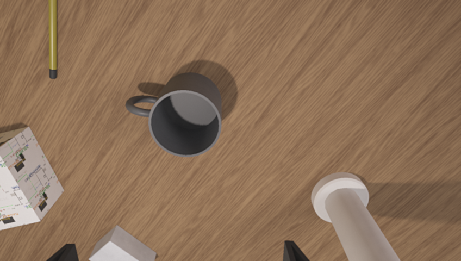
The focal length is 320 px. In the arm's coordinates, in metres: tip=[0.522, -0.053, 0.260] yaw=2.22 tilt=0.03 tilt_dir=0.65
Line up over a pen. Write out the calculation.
Pen: pixel (53, 38)
Going straight down, the gripper lands at: (211, 59)
Gap right in the picture ~ -0.205 m
Gap up in the picture ~ 0.029 m
Picture right, in the arm's axes = (cos(yaw), sin(yaw)) = (cos(2.22), sin(2.22)) = (-0.605, 0.797)
Picture up, in the arm's axes = (-sin(yaw), cos(yaw)) = (-0.797, -0.605)
Move = gap right * picture right + gap up * picture up = -0.205 * (-0.605, 0.797) + 0.029 * (-0.797, -0.605) = (0.101, -0.181) m
New position = tip + move = (0.522, -0.053) + (0.101, -0.181) = (0.623, -0.234) m
Distance to move = sqrt(0.101**2 + (-0.181)**2) = 0.207 m
Already lined up (within 0.02 m)? 0.207 >= 0.02, so no
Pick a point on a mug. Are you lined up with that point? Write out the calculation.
Mug: pixel (183, 115)
Going straight down, the gripper lands at: (211, 59)
Gap right in the picture ~ -0.043 m
Gap up in the picture ~ -0.079 m
Picture right, in the arm's axes = (cos(yaw), sin(yaw)) = (cos(2.22), sin(2.22)) = (-0.605, 0.797)
Picture up, in the arm's axes = (-sin(yaw), cos(yaw)) = (-0.797, -0.605)
Move = gap right * picture right + gap up * picture up = -0.043 * (-0.605, 0.797) + (-0.079) * (-0.797, -0.605) = (0.089, 0.014) m
New position = tip + move = (0.522, -0.053) + (0.089, 0.014) = (0.611, -0.039) m
Distance to move = sqrt(0.089**2 + 0.014**2) = 0.090 m
Lined up (within 0.02 m)? 0.090 >= 0.02, so no
